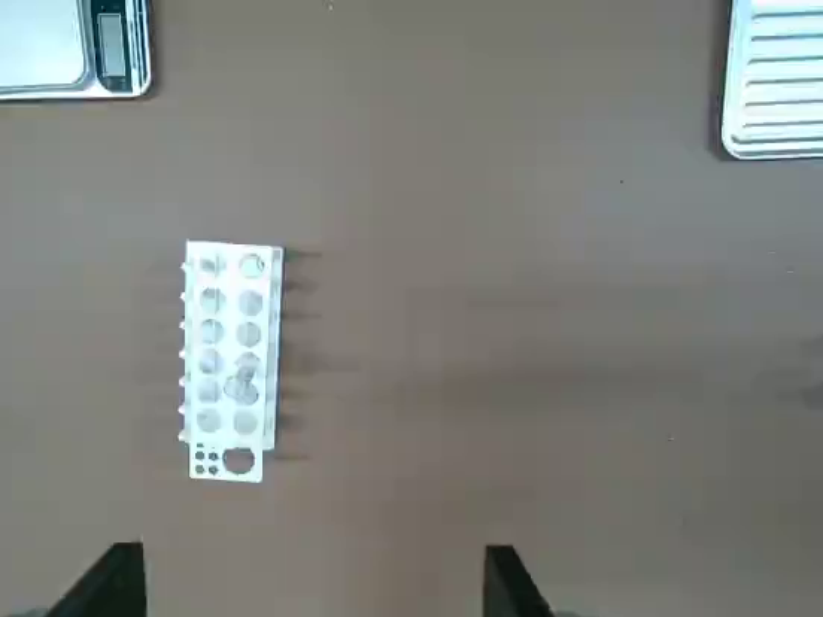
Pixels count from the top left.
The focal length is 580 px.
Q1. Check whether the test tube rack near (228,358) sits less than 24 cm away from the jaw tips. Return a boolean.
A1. false

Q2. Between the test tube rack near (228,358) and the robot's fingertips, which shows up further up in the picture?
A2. the test tube rack near (228,358)

